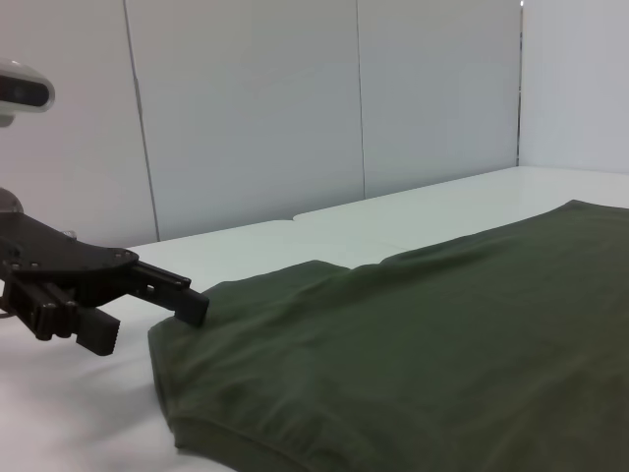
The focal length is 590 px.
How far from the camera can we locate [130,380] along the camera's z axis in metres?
0.44

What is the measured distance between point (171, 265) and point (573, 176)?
0.77 m

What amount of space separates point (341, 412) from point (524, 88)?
1.02 metres

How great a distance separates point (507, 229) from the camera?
0.77m

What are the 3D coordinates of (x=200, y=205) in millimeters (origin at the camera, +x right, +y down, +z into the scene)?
(-180, -49, 901)

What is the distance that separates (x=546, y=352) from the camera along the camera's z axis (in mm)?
428

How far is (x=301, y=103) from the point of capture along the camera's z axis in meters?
0.97

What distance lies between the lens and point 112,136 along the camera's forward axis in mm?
816

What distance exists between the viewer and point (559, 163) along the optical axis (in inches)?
46.80

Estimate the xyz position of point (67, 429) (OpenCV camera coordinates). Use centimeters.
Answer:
(-15.9, 12.1, 37.9)

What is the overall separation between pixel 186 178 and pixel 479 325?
1.775 ft

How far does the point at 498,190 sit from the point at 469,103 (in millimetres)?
213

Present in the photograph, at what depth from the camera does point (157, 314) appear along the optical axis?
1.850 ft

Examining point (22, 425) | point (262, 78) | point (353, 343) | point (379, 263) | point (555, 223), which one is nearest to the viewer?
point (22, 425)

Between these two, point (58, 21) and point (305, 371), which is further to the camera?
point (58, 21)

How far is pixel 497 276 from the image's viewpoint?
59.4 centimetres

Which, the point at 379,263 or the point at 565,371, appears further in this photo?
the point at 379,263

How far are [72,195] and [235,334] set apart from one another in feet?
1.42

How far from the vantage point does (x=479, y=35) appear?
1135 mm

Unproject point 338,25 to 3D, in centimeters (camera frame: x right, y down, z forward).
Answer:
(3.0, -34.6, 97.5)

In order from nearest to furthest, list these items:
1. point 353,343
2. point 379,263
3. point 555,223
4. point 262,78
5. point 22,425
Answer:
point 22,425, point 353,343, point 379,263, point 555,223, point 262,78

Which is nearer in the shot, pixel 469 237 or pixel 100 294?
pixel 100 294

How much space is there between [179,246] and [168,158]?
13.6 centimetres
